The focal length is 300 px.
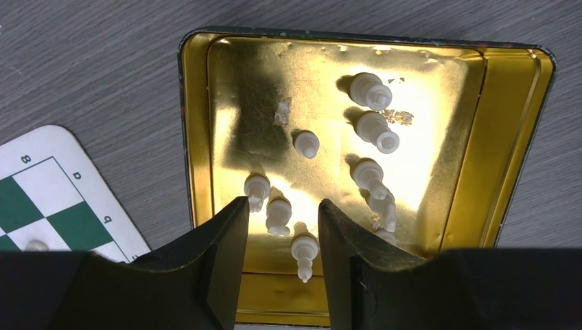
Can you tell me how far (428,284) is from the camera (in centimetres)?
4.0

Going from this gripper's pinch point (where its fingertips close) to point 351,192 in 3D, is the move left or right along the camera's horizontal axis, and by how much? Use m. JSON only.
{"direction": "right", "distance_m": 0.048}

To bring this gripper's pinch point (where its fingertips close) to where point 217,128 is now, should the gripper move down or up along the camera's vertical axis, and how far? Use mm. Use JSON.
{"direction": "up", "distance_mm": 44}

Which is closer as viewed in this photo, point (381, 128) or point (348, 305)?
point (348, 305)

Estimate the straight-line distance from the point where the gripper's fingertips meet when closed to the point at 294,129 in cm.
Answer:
6.2

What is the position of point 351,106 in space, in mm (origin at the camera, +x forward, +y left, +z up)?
(187, -41, 39)

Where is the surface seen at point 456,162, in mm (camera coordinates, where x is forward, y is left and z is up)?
(199, -114, 4)

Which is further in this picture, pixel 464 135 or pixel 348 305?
pixel 464 135

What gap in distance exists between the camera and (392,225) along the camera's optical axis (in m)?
0.185

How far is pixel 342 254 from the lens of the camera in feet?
0.271

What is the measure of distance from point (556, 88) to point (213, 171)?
0.228 metres

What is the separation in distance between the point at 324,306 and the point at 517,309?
18.8 centimetres

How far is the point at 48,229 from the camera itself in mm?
225

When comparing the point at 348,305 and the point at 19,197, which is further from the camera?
the point at 19,197

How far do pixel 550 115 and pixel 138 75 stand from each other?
0.267 m

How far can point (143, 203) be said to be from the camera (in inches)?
8.55

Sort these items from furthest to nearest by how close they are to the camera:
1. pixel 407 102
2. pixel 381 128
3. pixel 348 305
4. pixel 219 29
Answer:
pixel 407 102
pixel 381 128
pixel 219 29
pixel 348 305

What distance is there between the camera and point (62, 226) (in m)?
0.224

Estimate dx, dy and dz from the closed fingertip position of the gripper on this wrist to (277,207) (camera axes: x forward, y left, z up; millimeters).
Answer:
(57, 4, -9)

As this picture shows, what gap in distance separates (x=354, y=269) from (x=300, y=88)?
0.137m

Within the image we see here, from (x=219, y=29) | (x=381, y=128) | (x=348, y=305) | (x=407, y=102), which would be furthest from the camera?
(x=407, y=102)

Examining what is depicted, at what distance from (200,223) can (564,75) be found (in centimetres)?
24.1

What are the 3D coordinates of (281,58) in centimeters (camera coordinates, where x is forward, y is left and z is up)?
(17.8, 0.3, 6.6)

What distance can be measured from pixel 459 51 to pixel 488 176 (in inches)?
2.96

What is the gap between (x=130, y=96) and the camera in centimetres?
19.1

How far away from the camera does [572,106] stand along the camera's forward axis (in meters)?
0.189

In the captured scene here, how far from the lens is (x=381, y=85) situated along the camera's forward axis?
14.6 centimetres
